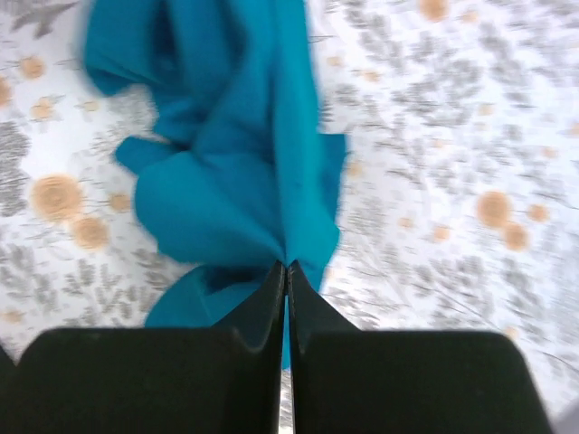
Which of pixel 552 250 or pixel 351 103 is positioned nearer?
pixel 351 103

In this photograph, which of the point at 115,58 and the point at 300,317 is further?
the point at 115,58

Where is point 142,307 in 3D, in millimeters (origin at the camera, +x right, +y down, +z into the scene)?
(-137, 81, 328)

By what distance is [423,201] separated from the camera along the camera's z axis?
1.207 feet

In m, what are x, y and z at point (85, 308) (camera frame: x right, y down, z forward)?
(-0.186, 0.080, 0.321)

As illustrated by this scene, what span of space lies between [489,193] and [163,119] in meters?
0.34

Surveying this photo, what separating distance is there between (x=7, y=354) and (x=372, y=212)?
1.182 ft

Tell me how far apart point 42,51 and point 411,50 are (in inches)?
13.68

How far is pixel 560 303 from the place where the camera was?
39.6 cm

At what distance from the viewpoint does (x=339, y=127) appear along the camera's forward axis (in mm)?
352

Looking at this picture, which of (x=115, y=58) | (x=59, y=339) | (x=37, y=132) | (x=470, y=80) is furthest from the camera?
(x=470, y=80)

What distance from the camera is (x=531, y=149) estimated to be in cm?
38.6

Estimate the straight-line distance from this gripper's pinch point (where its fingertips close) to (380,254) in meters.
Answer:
0.23

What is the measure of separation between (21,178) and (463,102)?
17.09 inches

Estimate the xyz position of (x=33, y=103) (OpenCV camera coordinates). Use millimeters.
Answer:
(-227, -104, 310)

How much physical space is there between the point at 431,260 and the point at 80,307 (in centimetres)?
34.5

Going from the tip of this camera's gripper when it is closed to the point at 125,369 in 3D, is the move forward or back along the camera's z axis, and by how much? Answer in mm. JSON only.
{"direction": "back", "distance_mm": 118}

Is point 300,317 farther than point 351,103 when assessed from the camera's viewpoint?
No

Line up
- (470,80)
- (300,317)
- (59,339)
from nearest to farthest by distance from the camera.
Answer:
(59,339) → (300,317) → (470,80)

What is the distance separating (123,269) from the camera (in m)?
0.33

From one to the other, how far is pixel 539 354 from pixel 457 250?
15.7 cm

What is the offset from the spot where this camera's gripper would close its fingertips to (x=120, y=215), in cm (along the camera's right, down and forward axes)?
(-15.3, -2.4, 17.4)

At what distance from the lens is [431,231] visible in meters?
0.37

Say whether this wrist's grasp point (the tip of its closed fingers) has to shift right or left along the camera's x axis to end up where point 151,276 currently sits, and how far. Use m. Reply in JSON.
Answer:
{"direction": "left", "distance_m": 0.127}

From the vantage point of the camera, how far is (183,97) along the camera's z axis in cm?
30.0

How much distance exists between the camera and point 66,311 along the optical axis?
318mm

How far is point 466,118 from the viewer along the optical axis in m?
0.37
